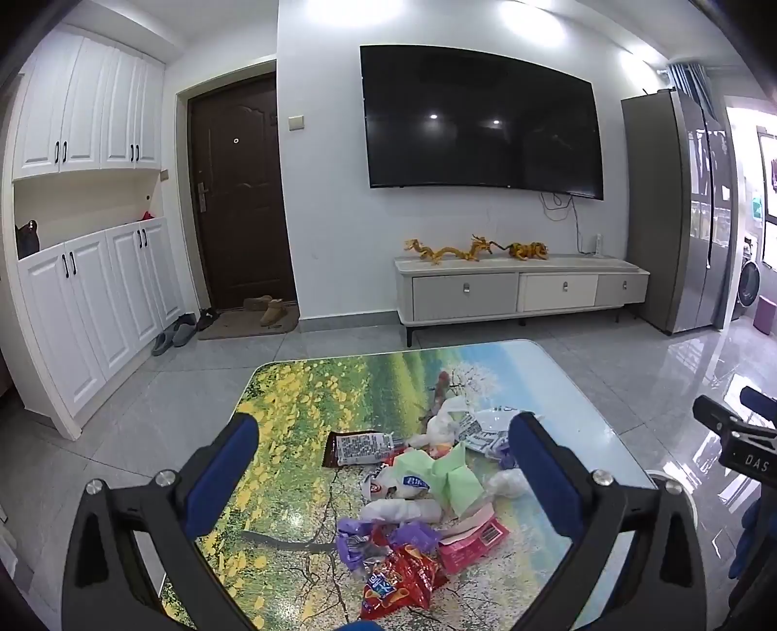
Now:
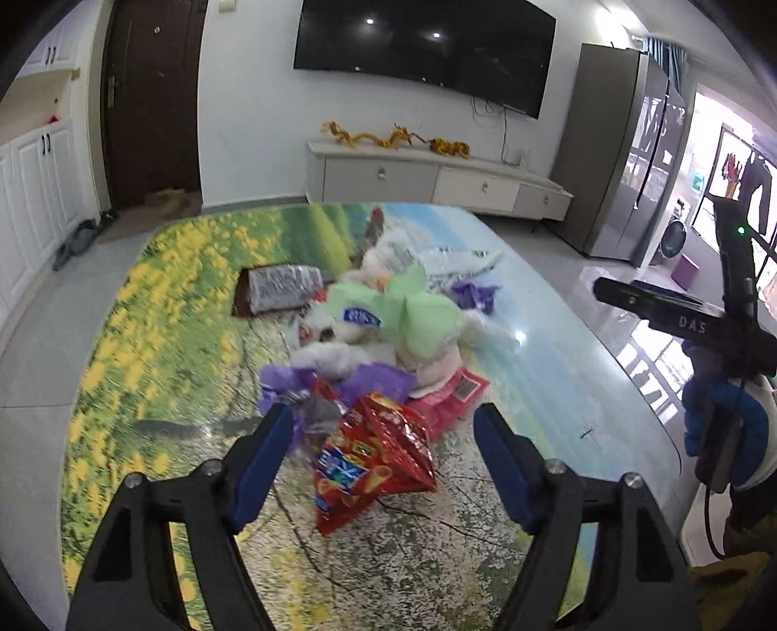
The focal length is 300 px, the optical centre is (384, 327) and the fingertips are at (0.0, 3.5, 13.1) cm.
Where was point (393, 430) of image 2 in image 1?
[413, 570]
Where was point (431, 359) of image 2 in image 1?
[464, 516]
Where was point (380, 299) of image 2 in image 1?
[433, 475]
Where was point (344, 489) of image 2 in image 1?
[380, 597]
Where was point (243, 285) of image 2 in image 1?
[331, 445]
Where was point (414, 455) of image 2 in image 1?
[422, 587]
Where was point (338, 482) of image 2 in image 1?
[378, 593]
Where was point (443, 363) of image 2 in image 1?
[475, 517]
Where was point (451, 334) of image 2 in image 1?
[486, 494]
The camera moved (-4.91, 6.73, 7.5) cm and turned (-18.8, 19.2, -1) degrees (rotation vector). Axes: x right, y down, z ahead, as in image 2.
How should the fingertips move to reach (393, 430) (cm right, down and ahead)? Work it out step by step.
Same point in image 1: (413, 570)
Lens distortion: too large to triangulate
Estimated depth: about 13.2 cm
Right of the camera: about 0.4 cm
Down from the camera: about 4.7 cm
Offset = (right, down, depth) - fingertips = (0.4, 4.7, 13.2) - (0.0, 3.5, 13.1) = (0.4, 1.2, 0.1) cm
If I closed now, would that point be between the fingertips? maybe
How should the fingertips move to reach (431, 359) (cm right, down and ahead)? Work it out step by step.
Same point in image 1: (464, 516)
Lens distortion: too large to triangulate
Estimated depth: about 20.9 cm
Right of the camera = (x - centre x) * depth / focal length = (431 - 384) * 20.9 / 300 = 3.3 cm
Down from the camera = (y - centre y) * depth / focal length = (359 - 327) * 20.9 / 300 = 2.2 cm
Offset = (right, down, depth) - fingertips = (3.3, 2.2, 20.9) - (0.0, 3.5, 13.1) = (3.3, -1.3, 7.8) cm
If I closed now, would that point be between the fingertips? no
